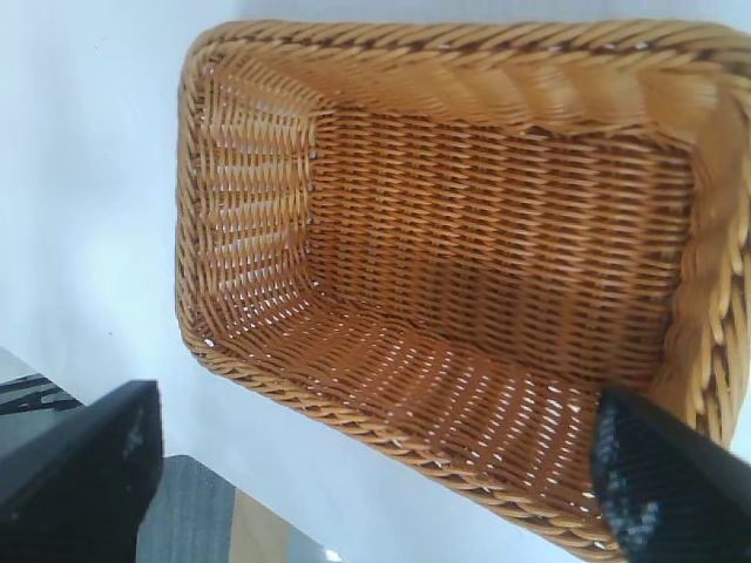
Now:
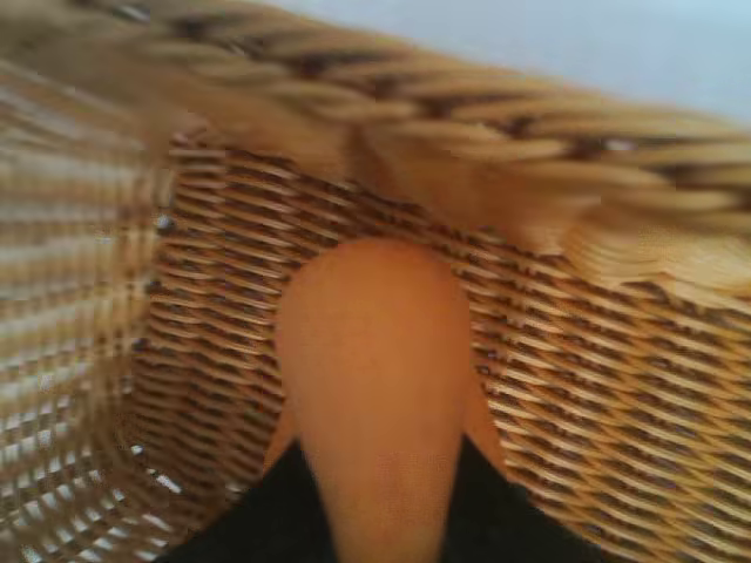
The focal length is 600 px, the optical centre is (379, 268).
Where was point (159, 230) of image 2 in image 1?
[310, 159]
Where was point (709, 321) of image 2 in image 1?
[578, 143]
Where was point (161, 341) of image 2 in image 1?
[319, 218]
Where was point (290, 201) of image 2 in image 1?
[367, 128]
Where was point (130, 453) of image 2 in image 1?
[312, 285]
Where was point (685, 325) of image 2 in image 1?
[566, 148]
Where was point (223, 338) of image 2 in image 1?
[347, 210]
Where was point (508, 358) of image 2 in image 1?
[481, 189]
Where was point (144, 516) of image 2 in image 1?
[320, 312]
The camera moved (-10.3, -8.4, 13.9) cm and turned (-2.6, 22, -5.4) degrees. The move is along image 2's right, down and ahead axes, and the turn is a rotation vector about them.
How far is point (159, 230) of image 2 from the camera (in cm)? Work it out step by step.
Same point in image 1: (310, 159)
Lens distortion: small
Corrected for the turn = (310, 159) rotated by (2.6, -22, 5.4) degrees = (65, 96)
Parallax in y = 96 - 230 = -134 px
Pixels from centre = 96 - 268 = -172 px
Depth = (focal length * move down - pixels from centre * move ahead) / parallax = (600 * (-8.4) - (-172) * 13.9) / (-134) = (-5040 - (-2390.8)) / (-134) = -2649.2 / (-134) = 19.8 cm
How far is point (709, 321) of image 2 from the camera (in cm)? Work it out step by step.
Same point in image 1: (578, 143)
Lens distortion: small
Corrected for the turn = (578, 143) rotated by (2.6, -22, 5.4) degrees = (353, 129)
Parallax in x = 353 - 709 = -356 px
Pixels from centre = 353 - 379 = -26 px
Depth = (focal length * move right - pixels from centre * move ahead) / parallax = (600 * (-10.3) - (-26) * 13.9) / (-356) = (-6180 - (-361.4)) / (-356) = -5818.6 / (-356) = 16.3 cm
